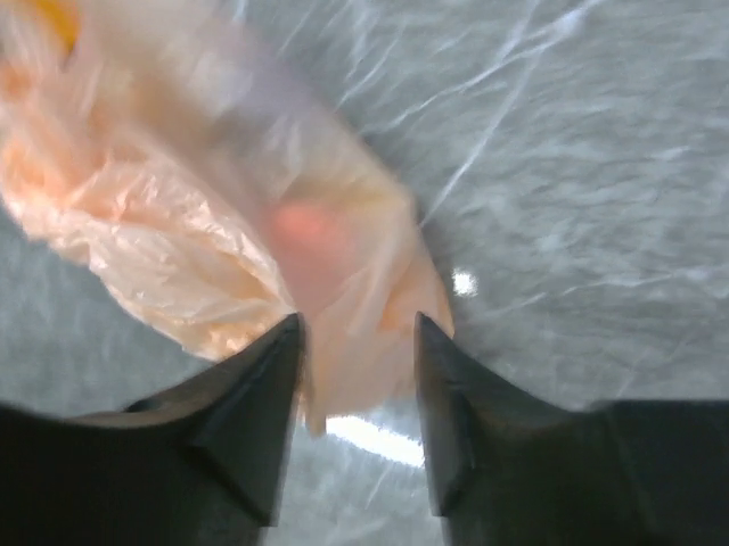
Q: the point at (457, 198) further than 20 inches from cam
[A] Yes
[B] No
A: [B]
Q: i need the depth for the point at (14, 337)
[A] 31.3 inches
[B] 4.1 inches
[C] 15.9 inches
[D] 8.1 inches
A: [C]
Q: Which is nearest the camera out of the point at (48, 454) and the point at (519, 213)?
[A] the point at (519, 213)
[B] the point at (48, 454)
A: [B]
Q: What is the distance between the camera and the point at (619, 33)?
[A] 5.9 inches
[B] 17.4 inches
[C] 10.2 inches
[D] 3.5 inches
A: [C]
Q: How far from the camera would you say the point at (424, 444) is?
[A] 20.1 inches
[B] 40.5 inches
[C] 10.0 inches
A: [C]
Q: What's the distance to the point at (459, 174) from the camera position?
[A] 10.9 inches
[B] 23.3 inches
[C] 49.8 inches
A: [A]
Q: Distance between the point at (459, 174) and the point at (14, 337) please
[A] 79.6 inches
[B] 174.6 inches
[C] 16.5 inches
[D] 36.3 inches
A: [C]
